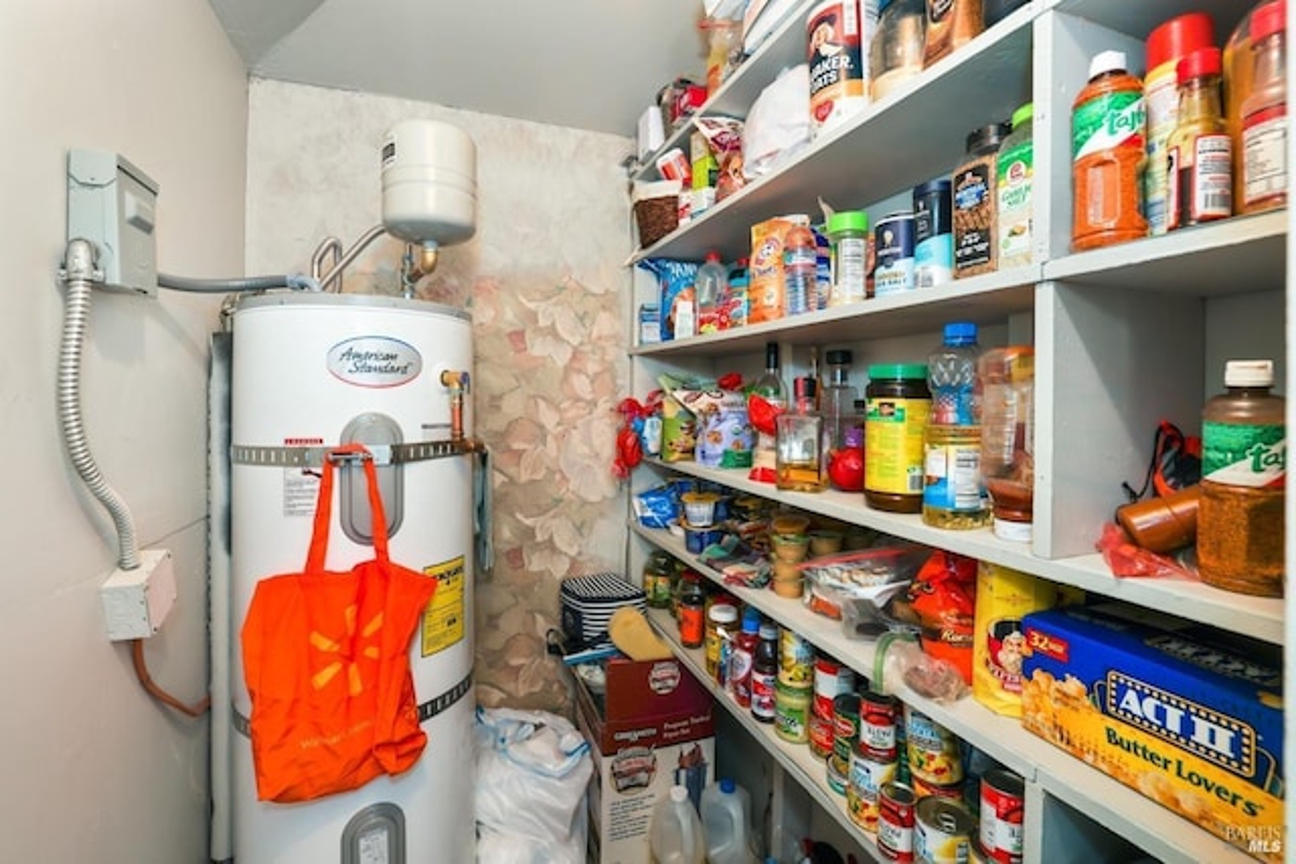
<question>Does the flexible conduit at pixel (71,395) surpass 0.5 inches in width?</question>
<answer>yes</answer>
<question>Does the tall bottle on shelf at pixel (1244,484) surpass 2 inches in width?</question>
<answer>yes</answer>
<question>Does the juice bottle at pixel (1108,156) surpass 7 inches in width?</question>
<answer>no</answer>
